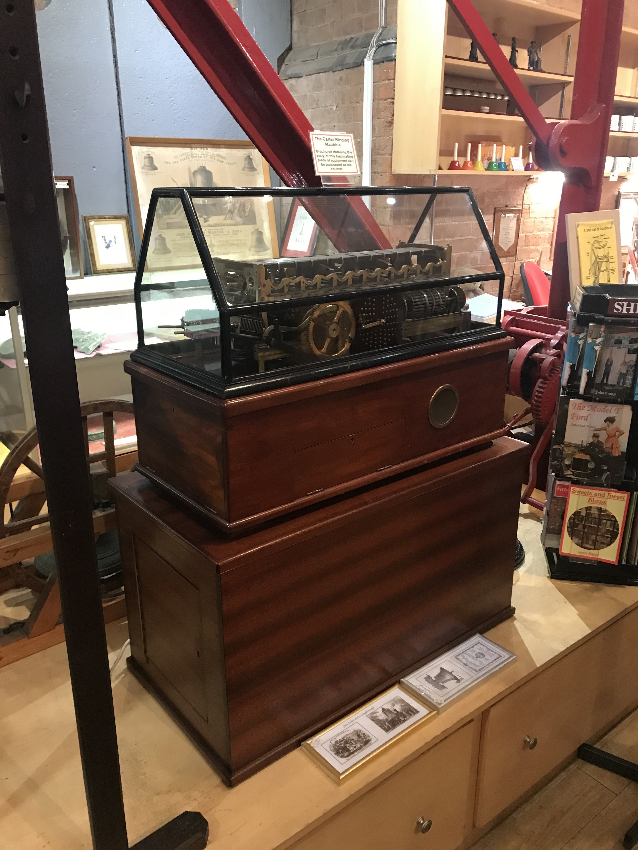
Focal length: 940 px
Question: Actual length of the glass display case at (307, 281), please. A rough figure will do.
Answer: 0.8 m.

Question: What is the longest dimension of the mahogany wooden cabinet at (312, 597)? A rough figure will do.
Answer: 0.9 m.

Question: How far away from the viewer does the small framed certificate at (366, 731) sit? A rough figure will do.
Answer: 2.1 m.

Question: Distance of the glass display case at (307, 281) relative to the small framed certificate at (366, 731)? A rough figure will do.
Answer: 1.0 m.

